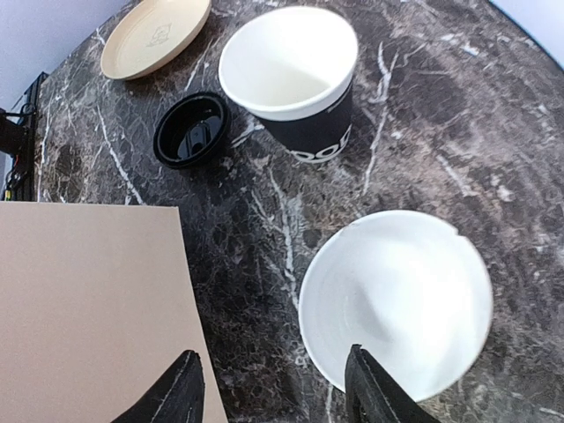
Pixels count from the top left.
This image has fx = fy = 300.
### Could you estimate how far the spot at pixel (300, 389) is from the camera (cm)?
Approximately 21.8 cm.

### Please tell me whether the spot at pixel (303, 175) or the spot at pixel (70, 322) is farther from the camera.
Farther: the spot at pixel (303, 175)

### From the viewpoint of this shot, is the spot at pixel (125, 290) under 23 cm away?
yes

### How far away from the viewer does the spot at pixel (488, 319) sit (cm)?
Looks like 13.6 cm.

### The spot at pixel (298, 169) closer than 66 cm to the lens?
yes

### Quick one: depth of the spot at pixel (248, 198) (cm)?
I'd say 27.2 cm.

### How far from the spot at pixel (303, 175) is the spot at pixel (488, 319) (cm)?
Roughly 18.4 cm in a straight line.

